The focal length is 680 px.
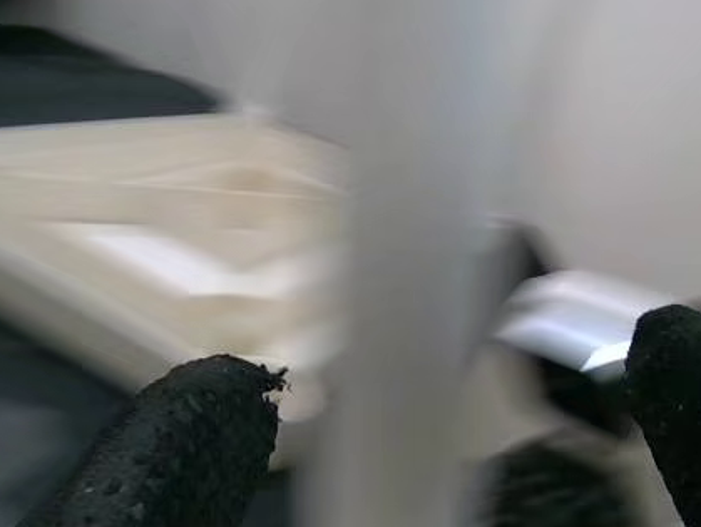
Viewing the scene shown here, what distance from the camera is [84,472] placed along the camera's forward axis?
6.7cm

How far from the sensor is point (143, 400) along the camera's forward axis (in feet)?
0.269

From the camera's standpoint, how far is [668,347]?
0.288ft

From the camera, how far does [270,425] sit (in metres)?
0.101

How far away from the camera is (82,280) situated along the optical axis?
0.453 metres

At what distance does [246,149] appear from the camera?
789mm

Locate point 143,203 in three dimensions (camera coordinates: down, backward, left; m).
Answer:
(-0.049, -0.590, 0.172)

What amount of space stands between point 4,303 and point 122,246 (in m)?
0.102

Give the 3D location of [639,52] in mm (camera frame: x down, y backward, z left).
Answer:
(-255, -816, -351)

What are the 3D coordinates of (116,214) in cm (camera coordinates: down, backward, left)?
(-3.7, -56.5, 18.6)

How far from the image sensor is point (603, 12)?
0.821 metres

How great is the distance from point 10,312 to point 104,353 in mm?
74

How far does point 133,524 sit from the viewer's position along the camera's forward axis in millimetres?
62

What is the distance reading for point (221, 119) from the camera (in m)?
0.809

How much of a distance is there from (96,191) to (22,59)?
1.493ft
